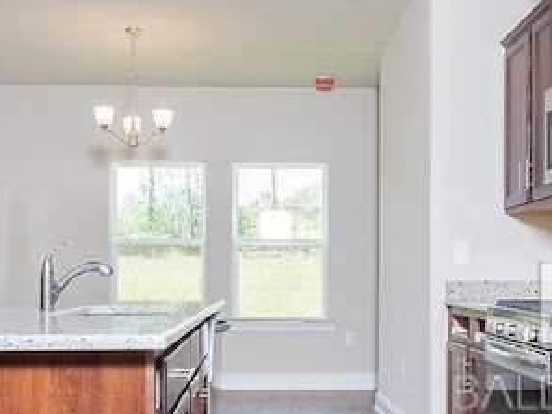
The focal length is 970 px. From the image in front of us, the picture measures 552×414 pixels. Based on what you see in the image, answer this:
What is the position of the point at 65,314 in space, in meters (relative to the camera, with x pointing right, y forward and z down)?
(-0.67, 3.14, 0.34)

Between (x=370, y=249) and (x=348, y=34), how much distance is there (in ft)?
8.21

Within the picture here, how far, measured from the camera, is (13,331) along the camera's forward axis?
88.9 inches

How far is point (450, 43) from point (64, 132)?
450cm

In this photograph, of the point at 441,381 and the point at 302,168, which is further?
the point at 302,168

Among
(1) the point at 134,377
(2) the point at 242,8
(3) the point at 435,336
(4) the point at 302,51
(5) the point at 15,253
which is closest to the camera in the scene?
(1) the point at 134,377

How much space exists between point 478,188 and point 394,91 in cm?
155

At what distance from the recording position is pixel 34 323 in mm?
2521

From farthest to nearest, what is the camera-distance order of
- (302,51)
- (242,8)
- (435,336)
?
(302,51)
(242,8)
(435,336)

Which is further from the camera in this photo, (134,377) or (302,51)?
(302,51)

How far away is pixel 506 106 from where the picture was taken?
4.74 m

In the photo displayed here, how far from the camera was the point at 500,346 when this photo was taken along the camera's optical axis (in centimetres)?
365

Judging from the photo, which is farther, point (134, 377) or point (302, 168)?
point (302, 168)

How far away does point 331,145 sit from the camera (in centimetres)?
838

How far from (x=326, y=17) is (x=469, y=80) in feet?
4.57

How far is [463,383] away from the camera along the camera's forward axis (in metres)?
4.40

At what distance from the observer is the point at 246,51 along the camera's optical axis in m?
6.88

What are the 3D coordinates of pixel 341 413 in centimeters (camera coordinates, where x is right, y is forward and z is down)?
(45, 680, 143)

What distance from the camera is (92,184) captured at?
8.38m

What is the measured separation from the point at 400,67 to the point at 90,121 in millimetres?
3375

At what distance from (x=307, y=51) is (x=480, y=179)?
95.0 inches

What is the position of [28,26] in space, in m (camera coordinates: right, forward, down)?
(-1.58, 6.26, -1.16)

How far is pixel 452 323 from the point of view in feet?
15.4
